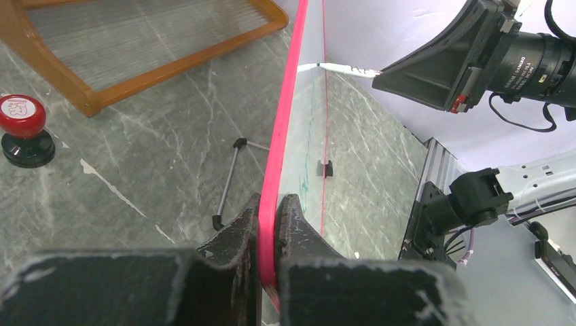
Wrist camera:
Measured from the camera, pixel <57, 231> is 0.286 m away.
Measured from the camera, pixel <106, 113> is 0.372 m away.
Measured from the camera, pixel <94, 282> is 0.033 m away.
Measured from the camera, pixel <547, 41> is 0.256 m away.
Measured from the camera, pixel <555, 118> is 0.640 m away.
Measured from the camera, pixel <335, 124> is 0.606 m away.
